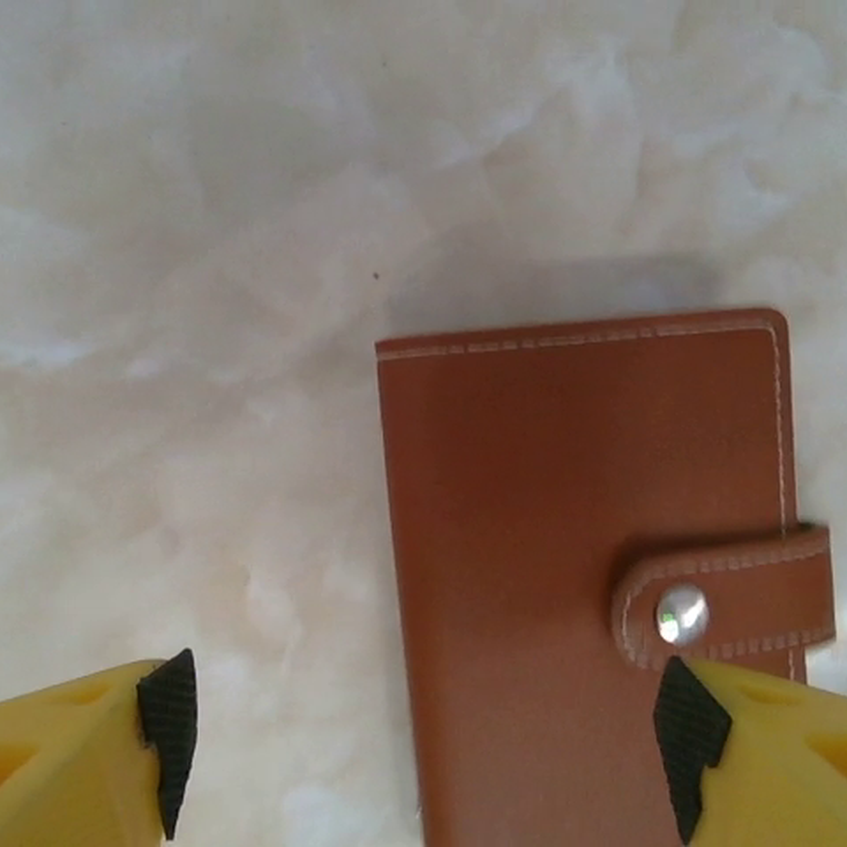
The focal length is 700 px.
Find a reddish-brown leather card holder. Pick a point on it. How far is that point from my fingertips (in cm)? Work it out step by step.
Where the fingertips would meet: at (424, 693), depth ≈ 9.3 cm
Reddish-brown leather card holder: at (583, 468), depth ≈ 12.2 cm
Forward = object depth - fingertip depth = 12.2 - 9.3 = 2.9 cm
Right of the fingertips ≈ 2.8 cm
Down from the fingertips ≈ -2.9 cm
Straight-line distance = sqrt(forward^2 + right^2 + down^2) = sqrt(2.9^2 + 2.8^2 + (-2.9)^2) = 5.0 cm
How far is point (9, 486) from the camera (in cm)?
13.3
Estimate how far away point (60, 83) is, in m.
0.129
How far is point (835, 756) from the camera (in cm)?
7.1
